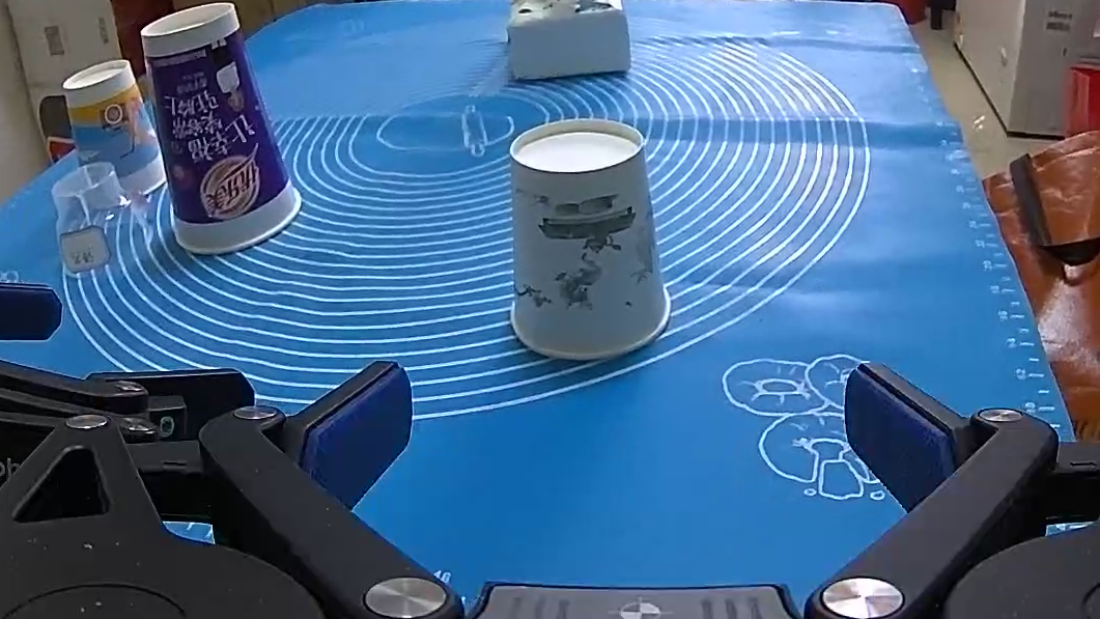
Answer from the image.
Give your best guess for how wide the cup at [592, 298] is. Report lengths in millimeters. approximately 53 mm
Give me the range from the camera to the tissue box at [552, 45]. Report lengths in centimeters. approximately 56.2 cm
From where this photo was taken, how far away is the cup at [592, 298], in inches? approximately 11.4 in
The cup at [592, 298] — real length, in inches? approximately 3.7 in
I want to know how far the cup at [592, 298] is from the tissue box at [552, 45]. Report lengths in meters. approximately 0.314 m
